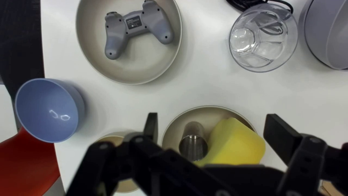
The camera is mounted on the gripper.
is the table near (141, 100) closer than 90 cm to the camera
yes
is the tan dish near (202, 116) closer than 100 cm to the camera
yes
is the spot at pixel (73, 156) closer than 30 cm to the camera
no
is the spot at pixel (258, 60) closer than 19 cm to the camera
no
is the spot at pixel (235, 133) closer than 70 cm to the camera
yes
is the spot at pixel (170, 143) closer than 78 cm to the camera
yes
